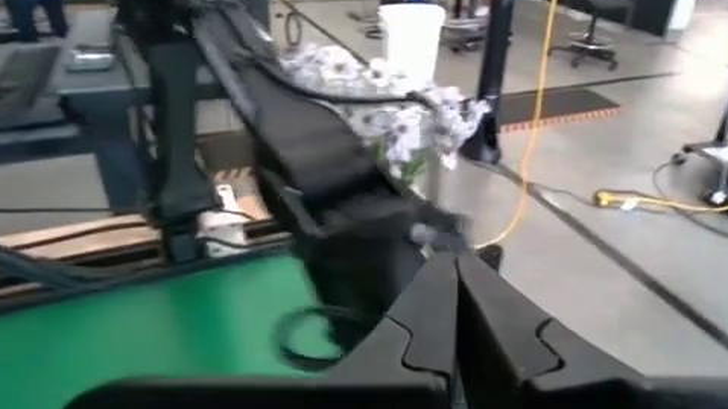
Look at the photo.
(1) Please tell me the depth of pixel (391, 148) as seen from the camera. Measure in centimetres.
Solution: Estimated at 46.6 cm.
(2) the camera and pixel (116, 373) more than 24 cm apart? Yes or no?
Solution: yes
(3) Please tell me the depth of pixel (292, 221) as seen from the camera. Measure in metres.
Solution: Roughly 0.308 m from the viewpoint.
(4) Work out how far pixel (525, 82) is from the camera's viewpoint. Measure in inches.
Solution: It's about 154.7 in away.
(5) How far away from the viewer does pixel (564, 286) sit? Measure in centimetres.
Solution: About 192.9 cm.
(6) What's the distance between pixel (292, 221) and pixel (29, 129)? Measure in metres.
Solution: Best guess: 0.900 m.
